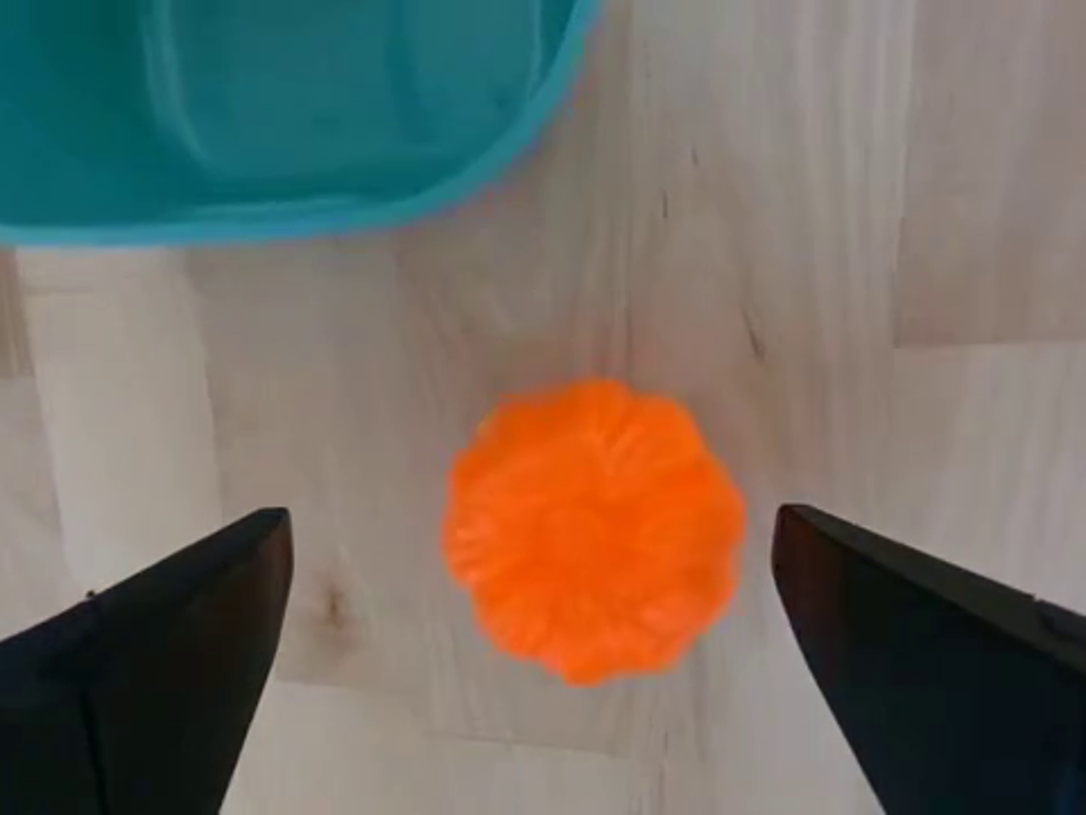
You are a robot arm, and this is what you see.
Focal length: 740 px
1. How wide does the hand have to open to take the orange ball? I need it in inches.
1.8 inches
2. If I'm looking through this camera, how far away is the orange ball? I need it in inches.
4.3 inches
